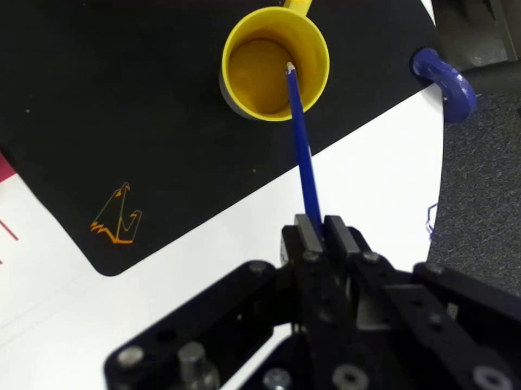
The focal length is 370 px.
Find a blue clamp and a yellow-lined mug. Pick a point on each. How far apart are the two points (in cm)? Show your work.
Blue clamp: at (431, 68), depth: about 37.3 cm
Yellow-lined mug: at (274, 37), depth: about 34.2 cm
Offset in the image plane: about 16.1 cm
Depth offset = 37.3 - 34.2 = 3.1 cm
Total distance = sqrt(offset in the image plane^2 + depth offset^2) = sqrt(16.1^2 + 3.1^2) = 16.4 cm
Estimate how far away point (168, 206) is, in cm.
39.1
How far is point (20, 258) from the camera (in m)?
0.39
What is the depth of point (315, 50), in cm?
29.3
